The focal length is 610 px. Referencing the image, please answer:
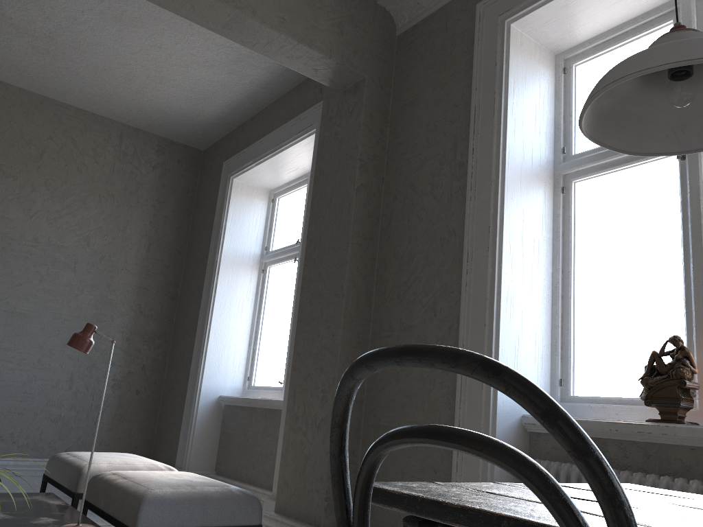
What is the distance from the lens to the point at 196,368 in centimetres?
502

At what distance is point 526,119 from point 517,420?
143 centimetres

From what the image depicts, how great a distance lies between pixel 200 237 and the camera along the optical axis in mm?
5702

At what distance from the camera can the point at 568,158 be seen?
119 inches

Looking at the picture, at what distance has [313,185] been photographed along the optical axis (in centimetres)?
379

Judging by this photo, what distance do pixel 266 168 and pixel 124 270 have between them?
1677 mm

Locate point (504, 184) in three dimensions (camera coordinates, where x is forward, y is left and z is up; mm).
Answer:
(2786, -580, 363)

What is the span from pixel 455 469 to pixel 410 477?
1.06 feet

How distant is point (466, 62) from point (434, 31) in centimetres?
42

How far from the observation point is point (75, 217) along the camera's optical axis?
5.32 m

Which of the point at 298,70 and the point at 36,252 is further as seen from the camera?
the point at 36,252

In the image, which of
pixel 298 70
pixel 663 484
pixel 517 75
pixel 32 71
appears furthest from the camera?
pixel 32 71

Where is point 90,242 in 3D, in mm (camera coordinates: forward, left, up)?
(5366, 2537, 185)

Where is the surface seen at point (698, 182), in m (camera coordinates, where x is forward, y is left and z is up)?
(2.46, -1.30, 0.33)

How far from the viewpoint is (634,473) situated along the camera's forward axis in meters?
2.15

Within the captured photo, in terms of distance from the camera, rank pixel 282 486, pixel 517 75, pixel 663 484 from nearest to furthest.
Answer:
pixel 663 484
pixel 517 75
pixel 282 486

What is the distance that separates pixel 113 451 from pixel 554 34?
4.74 meters

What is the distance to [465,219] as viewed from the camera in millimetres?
2890

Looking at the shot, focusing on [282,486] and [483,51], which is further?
[282,486]

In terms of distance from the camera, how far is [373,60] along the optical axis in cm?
363

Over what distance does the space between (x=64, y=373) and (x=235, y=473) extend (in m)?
1.76

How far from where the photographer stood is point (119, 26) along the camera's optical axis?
421 cm

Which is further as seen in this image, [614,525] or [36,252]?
[36,252]
